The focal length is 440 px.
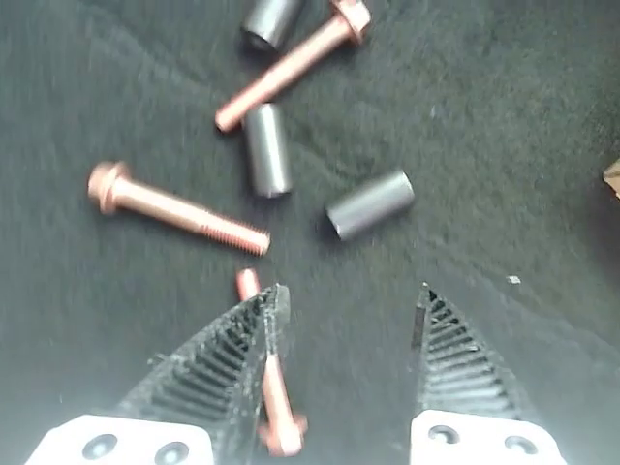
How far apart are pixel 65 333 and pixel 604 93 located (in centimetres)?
27.3

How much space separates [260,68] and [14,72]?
12.0cm

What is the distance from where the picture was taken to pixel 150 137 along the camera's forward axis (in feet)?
0.684

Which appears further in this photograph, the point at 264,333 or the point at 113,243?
the point at 113,243

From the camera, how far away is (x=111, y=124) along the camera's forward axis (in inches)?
8.25

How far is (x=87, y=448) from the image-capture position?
0.240 ft

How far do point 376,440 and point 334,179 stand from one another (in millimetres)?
120

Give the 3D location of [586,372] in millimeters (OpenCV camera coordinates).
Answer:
(125, 65, 196)

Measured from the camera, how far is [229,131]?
0.207m

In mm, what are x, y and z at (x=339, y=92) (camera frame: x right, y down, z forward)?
(16, -63, 206)

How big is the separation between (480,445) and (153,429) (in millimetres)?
56

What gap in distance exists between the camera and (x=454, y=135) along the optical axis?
0.203 metres

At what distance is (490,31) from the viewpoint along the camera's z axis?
0.204 meters

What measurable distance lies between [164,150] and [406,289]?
0.130 metres

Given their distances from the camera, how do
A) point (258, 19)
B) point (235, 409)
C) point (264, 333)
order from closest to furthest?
point (235, 409)
point (264, 333)
point (258, 19)

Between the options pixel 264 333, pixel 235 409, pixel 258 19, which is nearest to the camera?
pixel 235 409

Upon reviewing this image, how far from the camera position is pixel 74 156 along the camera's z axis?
0.210 m

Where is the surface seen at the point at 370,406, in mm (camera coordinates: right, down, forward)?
(29, 81, 200)

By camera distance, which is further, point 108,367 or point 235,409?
point 108,367

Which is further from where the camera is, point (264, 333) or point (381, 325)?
point (381, 325)

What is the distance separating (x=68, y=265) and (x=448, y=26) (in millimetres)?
210

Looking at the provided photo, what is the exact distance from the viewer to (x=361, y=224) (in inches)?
7.55

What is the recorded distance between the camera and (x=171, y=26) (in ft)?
0.689
